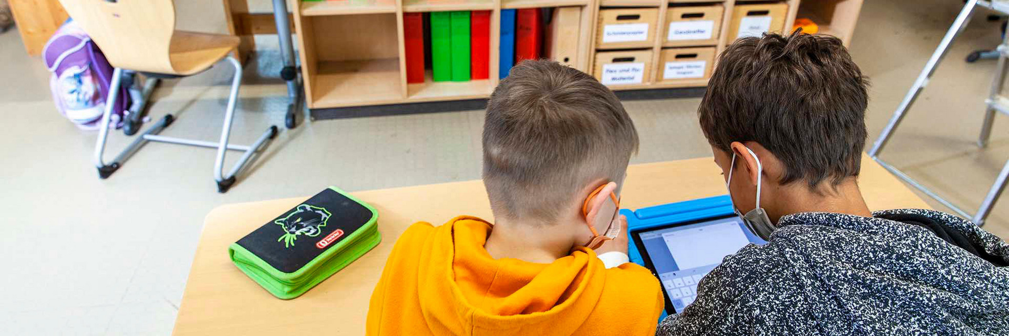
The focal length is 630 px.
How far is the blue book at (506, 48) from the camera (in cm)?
278.5
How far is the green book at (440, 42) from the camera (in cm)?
277.7
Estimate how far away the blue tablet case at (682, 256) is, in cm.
122.9
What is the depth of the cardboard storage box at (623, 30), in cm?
275.8
